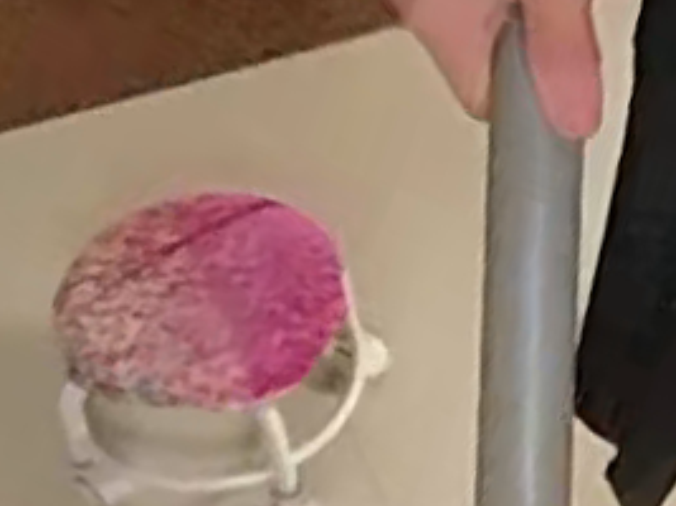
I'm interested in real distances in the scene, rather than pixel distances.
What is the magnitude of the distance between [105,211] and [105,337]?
0.612 m

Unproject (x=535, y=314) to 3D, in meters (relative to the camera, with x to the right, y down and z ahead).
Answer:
(0.063, 0.020, 0.471)

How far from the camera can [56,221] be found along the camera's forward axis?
189.6 cm

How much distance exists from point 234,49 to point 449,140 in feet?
1.277

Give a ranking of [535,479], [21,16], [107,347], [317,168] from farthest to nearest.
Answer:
[21,16], [317,168], [107,347], [535,479]

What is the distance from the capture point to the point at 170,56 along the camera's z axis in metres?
2.175

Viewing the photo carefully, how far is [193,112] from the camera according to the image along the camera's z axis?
6.335 ft

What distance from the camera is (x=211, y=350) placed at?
1.323m

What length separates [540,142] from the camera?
463 mm

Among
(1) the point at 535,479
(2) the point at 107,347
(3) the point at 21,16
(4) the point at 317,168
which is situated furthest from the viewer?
(3) the point at 21,16

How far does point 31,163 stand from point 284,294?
65.6 cm

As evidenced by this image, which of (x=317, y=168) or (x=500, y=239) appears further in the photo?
(x=317, y=168)

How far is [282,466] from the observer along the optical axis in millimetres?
1380

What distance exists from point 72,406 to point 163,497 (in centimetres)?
14.3

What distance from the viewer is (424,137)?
6.101ft

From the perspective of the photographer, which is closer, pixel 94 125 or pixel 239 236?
pixel 239 236

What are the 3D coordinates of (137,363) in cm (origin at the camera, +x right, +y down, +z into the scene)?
(-17.6, 9.7, 132.3)

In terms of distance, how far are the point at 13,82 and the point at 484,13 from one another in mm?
1777

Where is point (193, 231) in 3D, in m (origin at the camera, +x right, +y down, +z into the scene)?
(-0.136, -0.020, 1.415)

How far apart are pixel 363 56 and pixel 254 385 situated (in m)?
0.729

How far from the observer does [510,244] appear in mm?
475

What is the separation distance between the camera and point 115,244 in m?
1.415

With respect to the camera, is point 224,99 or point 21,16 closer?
point 224,99
